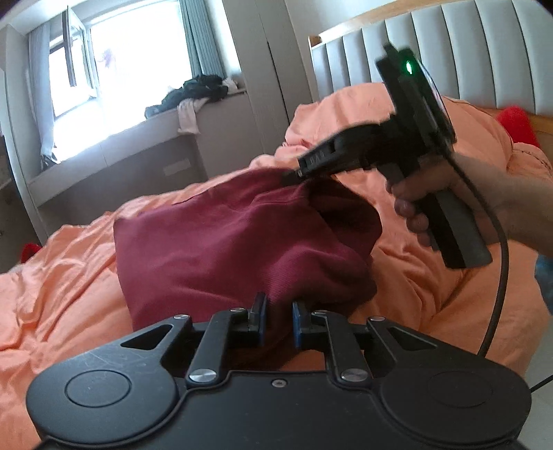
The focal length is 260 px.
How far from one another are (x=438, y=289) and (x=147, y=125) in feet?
5.95

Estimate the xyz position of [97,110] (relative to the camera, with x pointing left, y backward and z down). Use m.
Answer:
(1.685, -1.713, -1.157)

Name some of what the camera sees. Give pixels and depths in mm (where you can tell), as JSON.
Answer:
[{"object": "orange duvet", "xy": [69, 277], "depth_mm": 390}, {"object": "grey padded headboard", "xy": [467, 52]}, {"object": "window ledge", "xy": [138, 131]}, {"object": "bright window", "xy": [103, 70]}, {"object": "maroon knit garment", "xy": [235, 243]}]

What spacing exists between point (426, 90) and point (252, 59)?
1.94 metres

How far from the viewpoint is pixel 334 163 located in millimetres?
187

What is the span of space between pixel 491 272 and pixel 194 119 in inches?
67.93

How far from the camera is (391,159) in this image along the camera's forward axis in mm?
185

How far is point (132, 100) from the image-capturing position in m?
1.93

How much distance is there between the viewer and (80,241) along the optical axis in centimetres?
51.8

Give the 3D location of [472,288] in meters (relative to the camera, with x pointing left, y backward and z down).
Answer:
(-0.233, -0.247, 0.063)

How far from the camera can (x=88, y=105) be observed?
1654 mm

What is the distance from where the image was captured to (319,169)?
0.627 feet

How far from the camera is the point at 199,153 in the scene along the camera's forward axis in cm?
168.7

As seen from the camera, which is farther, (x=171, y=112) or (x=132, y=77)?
(x=132, y=77)

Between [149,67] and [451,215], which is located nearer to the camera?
[451,215]

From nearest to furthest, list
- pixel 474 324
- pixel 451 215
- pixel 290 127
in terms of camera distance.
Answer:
pixel 451 215, pixel 474 324, pixel 290 127

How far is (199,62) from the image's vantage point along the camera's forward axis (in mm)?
1805

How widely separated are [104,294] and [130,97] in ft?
8.24
